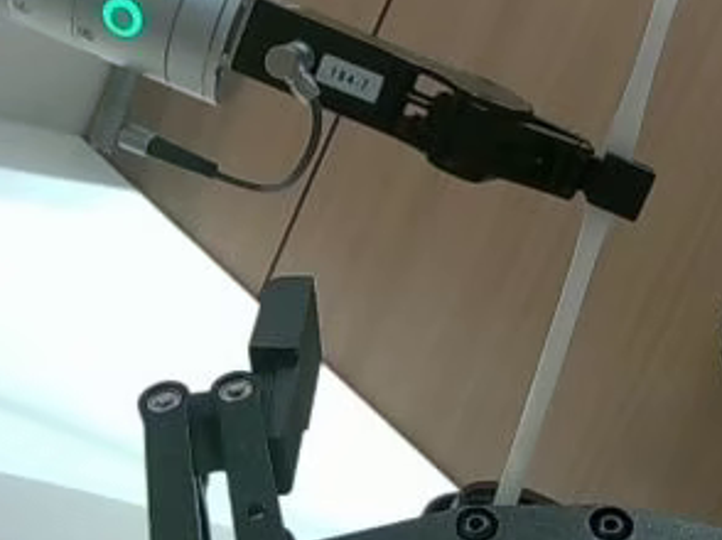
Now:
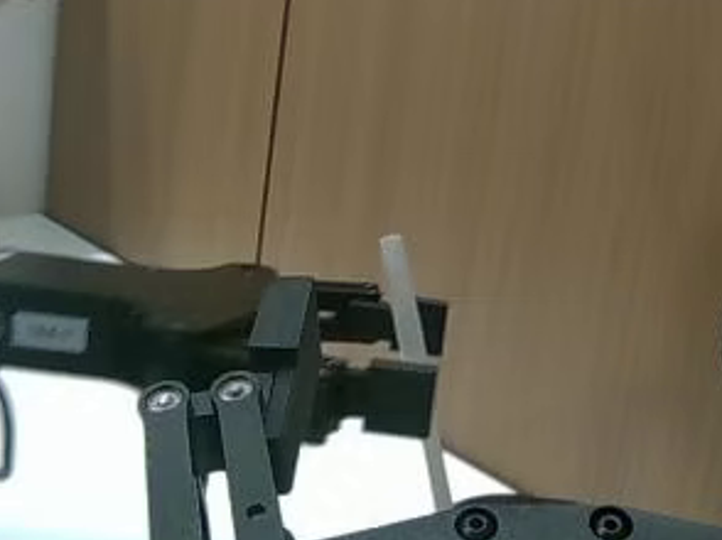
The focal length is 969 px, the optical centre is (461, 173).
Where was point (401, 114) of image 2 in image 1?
hidden
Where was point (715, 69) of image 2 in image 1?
out of view
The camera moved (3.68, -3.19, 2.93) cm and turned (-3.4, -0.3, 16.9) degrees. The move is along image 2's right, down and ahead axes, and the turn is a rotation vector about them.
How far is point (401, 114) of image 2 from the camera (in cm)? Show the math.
Same point in image 1: hidden, so can't triangulate
Depth: about 69.7 cm
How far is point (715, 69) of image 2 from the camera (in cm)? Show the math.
Same point in image 1: out of view, so can't triangulate
Depth: about 49.6 cm
